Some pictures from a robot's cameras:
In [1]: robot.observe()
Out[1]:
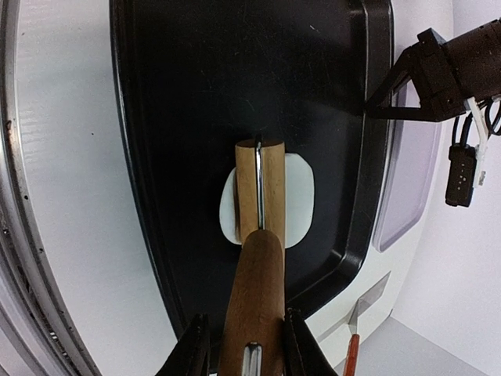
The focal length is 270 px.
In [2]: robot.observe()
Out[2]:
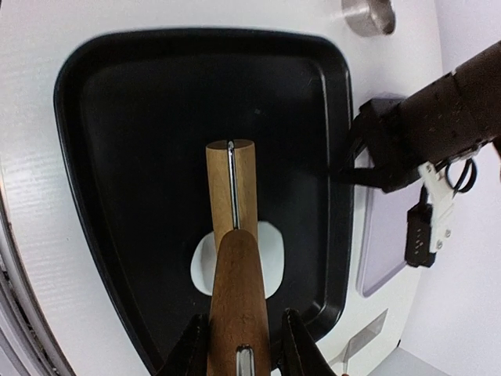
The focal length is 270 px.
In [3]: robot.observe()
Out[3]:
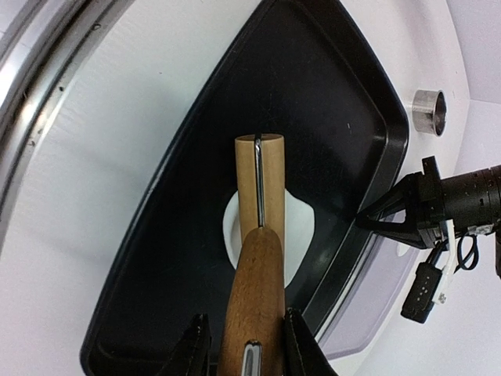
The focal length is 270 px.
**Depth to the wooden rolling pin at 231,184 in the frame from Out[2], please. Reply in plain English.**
Around 0.158 metres.

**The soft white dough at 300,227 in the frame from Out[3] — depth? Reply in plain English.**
Depth: 0.232 metres.

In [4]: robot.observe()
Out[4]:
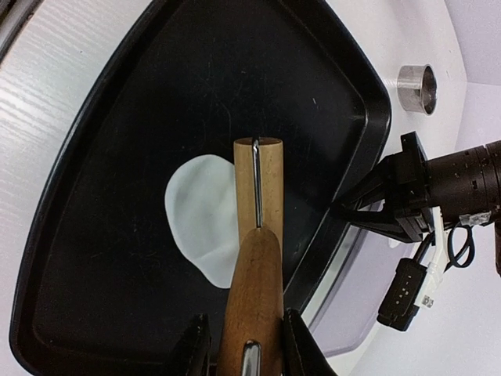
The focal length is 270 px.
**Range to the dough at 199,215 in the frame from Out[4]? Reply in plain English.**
Close to 0.180 metres.

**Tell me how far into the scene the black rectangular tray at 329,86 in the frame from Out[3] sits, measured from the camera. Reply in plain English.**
0.215 metres from the camera.

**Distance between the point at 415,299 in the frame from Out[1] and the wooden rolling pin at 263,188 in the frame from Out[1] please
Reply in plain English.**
It comes to 0.760 metres.

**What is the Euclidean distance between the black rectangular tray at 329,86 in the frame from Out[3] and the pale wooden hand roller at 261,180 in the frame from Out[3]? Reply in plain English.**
Straight line: 0.124 metres.

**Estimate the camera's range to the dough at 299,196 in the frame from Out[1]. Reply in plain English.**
About 0.209 metres from the camera.

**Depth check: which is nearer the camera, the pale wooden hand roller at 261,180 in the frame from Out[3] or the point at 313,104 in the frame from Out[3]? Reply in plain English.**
That's the pale wooden hand roller at 261,180 in the frame from Out[3].

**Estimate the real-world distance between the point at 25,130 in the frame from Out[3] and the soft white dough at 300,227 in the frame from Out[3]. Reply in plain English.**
0.217 metres

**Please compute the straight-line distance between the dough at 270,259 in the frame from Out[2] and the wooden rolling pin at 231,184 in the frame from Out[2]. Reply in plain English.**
About 0.119 metres apart.

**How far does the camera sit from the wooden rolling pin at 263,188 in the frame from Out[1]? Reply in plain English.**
0.150 metres or so.

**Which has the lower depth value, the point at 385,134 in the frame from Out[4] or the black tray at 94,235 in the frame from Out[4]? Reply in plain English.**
The closer one is the black tray at 94,235 in the frame from Out[4].

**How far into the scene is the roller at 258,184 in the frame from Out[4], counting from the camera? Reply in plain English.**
It's roughly 0.151 metres from the lens.

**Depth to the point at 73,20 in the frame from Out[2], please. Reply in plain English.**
The camera is 0.129 metres from the point at 73,20 in the frame from Out[2].

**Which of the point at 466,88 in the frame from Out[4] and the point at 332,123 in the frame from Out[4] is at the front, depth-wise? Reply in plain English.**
The point at 332,123 in the frame from Out[4], I think.

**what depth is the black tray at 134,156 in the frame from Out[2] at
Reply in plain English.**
That's 0.172 metres.

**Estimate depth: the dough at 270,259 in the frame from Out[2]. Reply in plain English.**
The camera is 0.249 metres from the dough at 270,259 in the frame from Out[2].

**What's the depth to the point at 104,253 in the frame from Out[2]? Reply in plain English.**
0.171 metres, roughly.

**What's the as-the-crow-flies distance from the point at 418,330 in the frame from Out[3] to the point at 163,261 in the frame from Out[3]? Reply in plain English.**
Roughly 0.633 metres.

